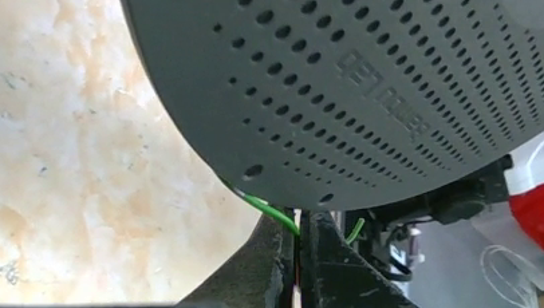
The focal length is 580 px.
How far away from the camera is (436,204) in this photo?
20.29 inches

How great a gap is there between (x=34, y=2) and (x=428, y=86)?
0.306 meters

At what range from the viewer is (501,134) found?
0.488 feet

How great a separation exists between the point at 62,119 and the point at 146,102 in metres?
0.069

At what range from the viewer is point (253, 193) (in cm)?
10.8

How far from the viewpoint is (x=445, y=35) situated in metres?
0.097

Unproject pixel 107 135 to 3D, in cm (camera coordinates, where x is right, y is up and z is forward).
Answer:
(-10.1, 1.2, 36.3)

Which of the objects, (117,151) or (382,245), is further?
(382,245)

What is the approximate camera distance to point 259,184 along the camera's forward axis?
10.6 centimetres

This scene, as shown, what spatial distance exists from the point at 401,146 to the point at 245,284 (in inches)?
2.02

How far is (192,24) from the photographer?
0.067m

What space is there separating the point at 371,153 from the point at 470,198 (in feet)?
1.326

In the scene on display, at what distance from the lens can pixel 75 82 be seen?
35.5 cm

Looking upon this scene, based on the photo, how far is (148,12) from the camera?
2.52 inches

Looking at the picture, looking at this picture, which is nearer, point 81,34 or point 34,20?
point 34,20

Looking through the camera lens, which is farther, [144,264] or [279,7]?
[144,264]

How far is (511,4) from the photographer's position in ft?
0.326

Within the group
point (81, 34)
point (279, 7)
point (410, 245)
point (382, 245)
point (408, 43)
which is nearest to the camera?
point (279, 7)

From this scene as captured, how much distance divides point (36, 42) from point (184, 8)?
308 mm

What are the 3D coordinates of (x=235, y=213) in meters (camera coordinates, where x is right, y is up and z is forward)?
(-0.027, -0.044, 0.436)

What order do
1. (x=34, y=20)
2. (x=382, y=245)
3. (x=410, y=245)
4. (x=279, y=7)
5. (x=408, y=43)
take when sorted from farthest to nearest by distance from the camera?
(x=410, y=245), (x=382, y=245), (x=34, y=20), (x=408, y=43), (x=279, y=7)

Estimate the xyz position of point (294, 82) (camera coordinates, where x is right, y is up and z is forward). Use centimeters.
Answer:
(0.3, 1.1, 8.6)
